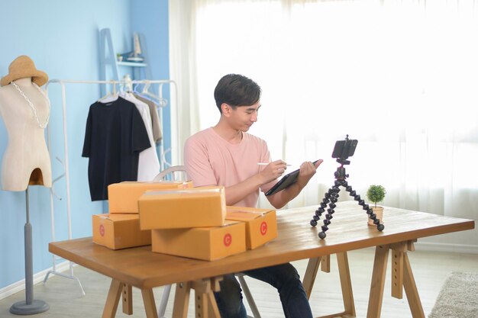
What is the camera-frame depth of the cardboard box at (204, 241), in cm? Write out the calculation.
Edges: (151, 249), (245, 237)
Real size across the view ≈ 28.8 cm
Apparent size = sqrt((245 - 151)^2 + (249 - 237)^2) = 95 px
Focal length ≈ 620 px
Distance from the camera = focal length * real size / apparent size = 620 * 28.8 / 95 = 188.0 cm
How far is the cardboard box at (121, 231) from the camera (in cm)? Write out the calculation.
Edges: (92, 231), (150, 231)
Real size across the view ≈ 19.5 cm
Apparent size = 150 - 92 = 58 px
Distance from the camera = focal length * real size / apparent size = 620 * 19.5 / 58 = 208.4 cm
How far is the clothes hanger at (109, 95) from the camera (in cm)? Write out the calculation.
Edges: (108, 80), (108, 102)
Real size across the view ≈ 14.9 cm
Apparent size = 102 - 80 = 22 px
Distance from the camera = focal length * real size / apparent size = 620 * 14.9 / 22 = 419.9 cm
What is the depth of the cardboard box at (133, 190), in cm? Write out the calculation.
Edges: (108, 186), (192, 185)
Real size across the view ≈ 29.5 cm
Apparent size = sqrt((192 - 108)^2 + (186 - 185)^2) = 84 px
Distance from the camera = focal length * real size / apparent size = 620 * 29.5 / 84 = 217.7 cm
